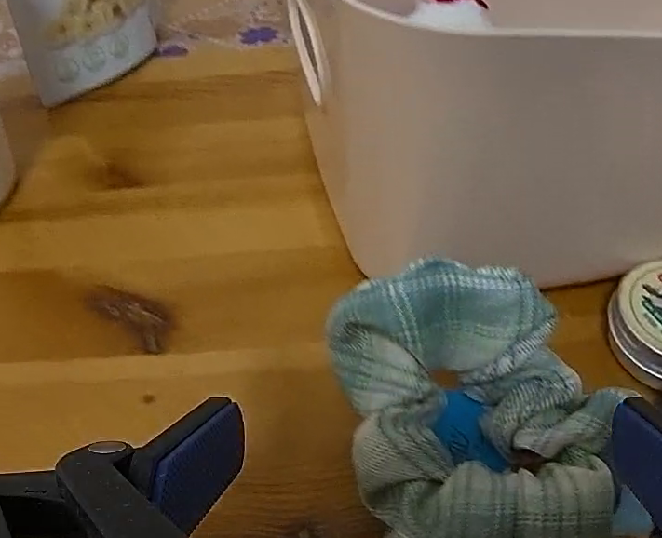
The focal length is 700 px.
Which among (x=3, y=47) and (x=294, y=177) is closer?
(x=294, y=177)

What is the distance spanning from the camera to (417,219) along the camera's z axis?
21.2cm

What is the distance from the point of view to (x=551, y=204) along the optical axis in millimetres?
208

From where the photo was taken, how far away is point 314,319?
250 mm

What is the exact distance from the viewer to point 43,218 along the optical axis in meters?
0.293

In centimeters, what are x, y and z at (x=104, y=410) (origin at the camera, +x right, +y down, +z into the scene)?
(-7.7, 4.7, 22.4)

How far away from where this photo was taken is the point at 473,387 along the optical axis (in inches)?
7.05

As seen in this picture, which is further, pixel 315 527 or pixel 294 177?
pixel 294 177

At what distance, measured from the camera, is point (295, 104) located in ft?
1.147

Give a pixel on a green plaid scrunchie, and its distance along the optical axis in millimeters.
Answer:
[493,521], 150 millimeters

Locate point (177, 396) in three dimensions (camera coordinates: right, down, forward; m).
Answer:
(-0.052, 0.043, 0.228)

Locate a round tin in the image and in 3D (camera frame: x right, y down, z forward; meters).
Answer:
[655,312], at (0.111, 0.016, 0.220)

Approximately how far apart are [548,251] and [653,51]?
3.27 inches

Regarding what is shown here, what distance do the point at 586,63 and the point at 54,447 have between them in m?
0.200

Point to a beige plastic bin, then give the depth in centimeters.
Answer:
[618,154], 19.4 centimeters

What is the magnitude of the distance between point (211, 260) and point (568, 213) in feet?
0.449

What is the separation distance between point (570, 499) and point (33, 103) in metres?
0.341

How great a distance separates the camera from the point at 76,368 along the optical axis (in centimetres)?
23.6

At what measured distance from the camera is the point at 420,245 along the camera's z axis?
22.0 centimetres

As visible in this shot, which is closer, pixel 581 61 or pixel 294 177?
pixel 581 61
